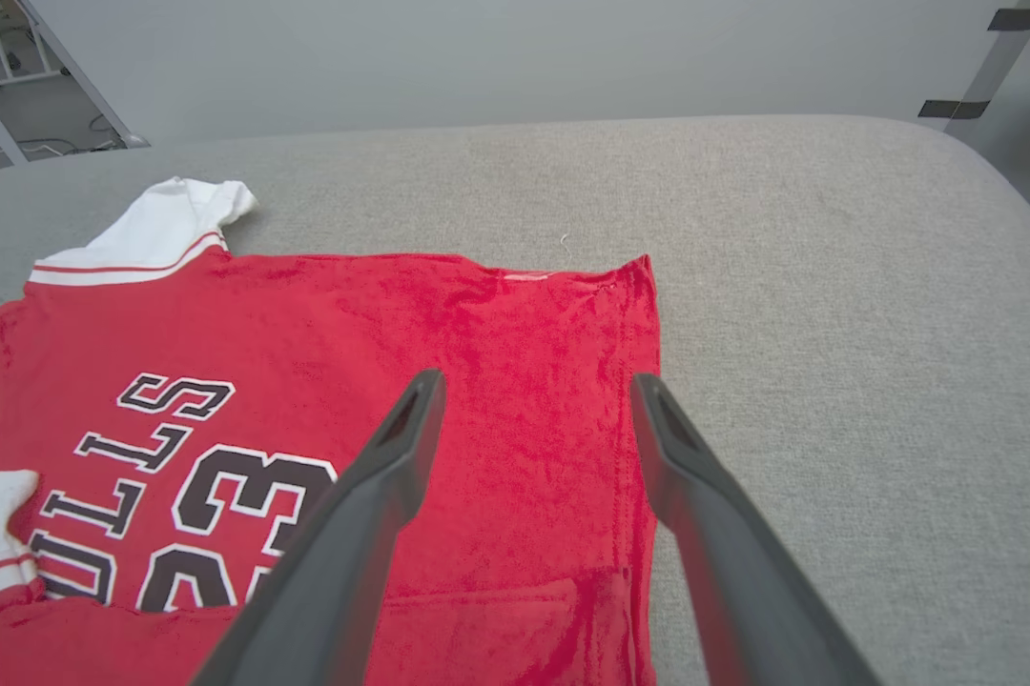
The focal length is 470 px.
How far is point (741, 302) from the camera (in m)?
0.26
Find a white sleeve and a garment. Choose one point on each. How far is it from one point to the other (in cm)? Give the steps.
White sleeve: pixel (166, 227), depth ~ 35.0 cm
Garment: pixel (188, 374), depth ~ 26.4 cm
Difference in the image plane ~ 13.2 cm
Depth difference = 35.0 - 26.4 = 8.6 cm
Distance = sqrt(difference in the image plane**2 + depth difference**2) = sqrt(13.2**2 + 8.6**2) = 15.8 cm
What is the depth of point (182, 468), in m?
0.23
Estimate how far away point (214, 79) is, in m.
0.66
